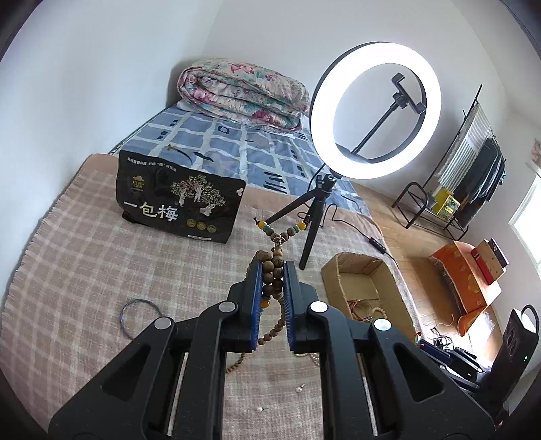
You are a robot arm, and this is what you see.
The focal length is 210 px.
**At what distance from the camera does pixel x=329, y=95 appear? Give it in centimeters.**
23.0

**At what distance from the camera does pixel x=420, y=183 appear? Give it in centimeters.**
197.1

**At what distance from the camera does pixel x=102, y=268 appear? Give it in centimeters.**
25.4

